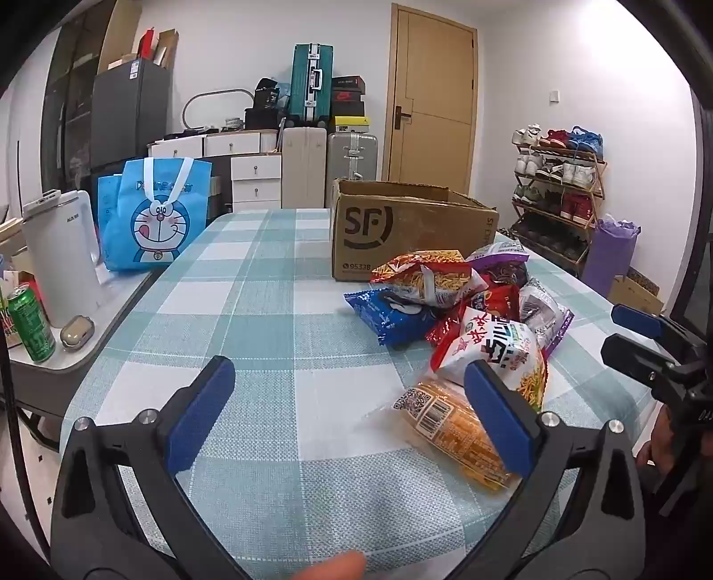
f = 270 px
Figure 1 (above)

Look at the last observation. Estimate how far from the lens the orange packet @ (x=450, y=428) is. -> Estimated at 15.5 cm.
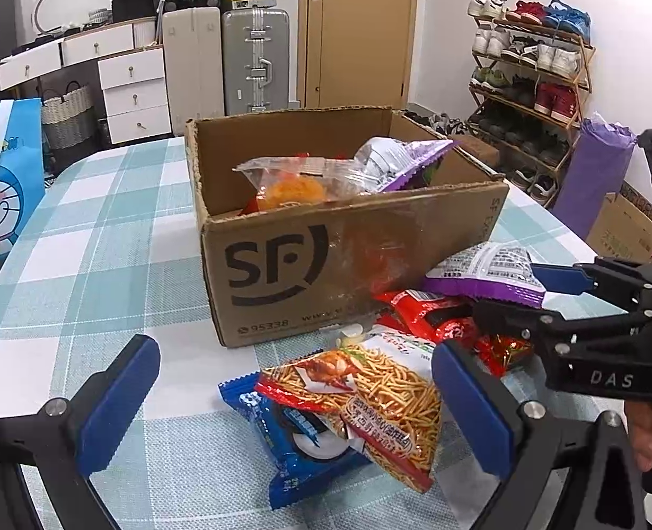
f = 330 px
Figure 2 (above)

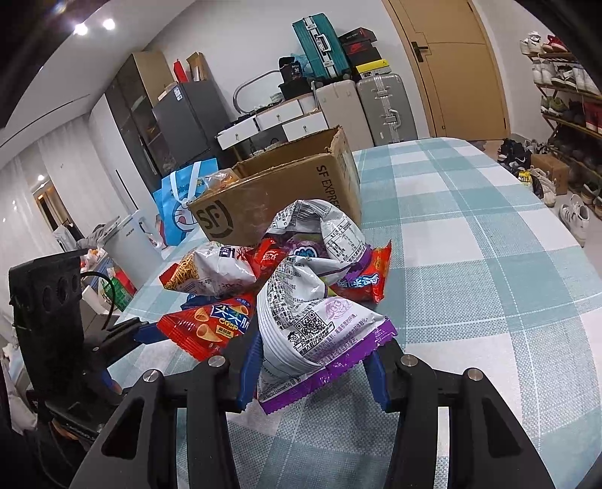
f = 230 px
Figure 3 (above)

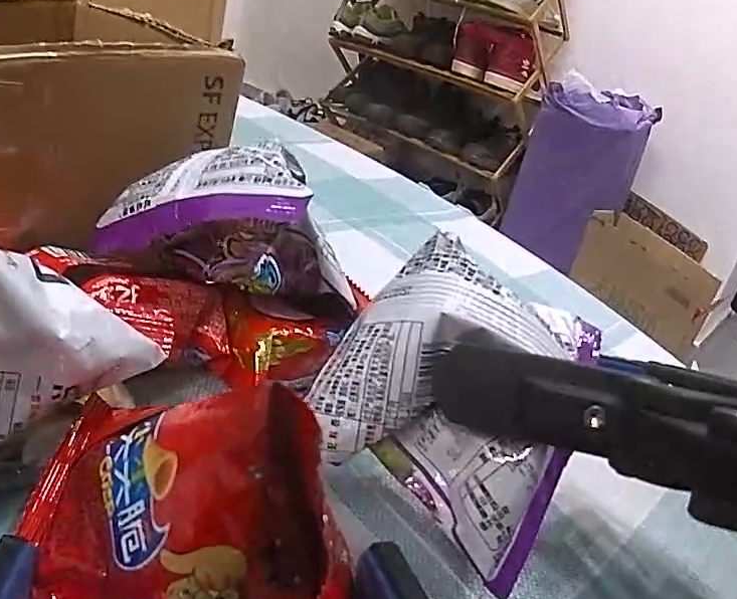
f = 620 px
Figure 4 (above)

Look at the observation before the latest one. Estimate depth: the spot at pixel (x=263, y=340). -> 10.0 cm from the camera.
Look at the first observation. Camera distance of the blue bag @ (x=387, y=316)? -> Looks like 28.5 cm.
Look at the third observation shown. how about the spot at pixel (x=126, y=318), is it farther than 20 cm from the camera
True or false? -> True
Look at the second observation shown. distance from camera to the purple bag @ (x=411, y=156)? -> Looks like 22.9 cm.
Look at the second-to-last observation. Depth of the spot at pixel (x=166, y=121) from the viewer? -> 191.2 cm from the camera.
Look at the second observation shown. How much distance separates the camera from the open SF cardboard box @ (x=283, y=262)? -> Somewhere near 20.6 cm.
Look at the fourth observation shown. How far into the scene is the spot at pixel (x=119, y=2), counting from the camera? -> Looks like 261.6 cm.
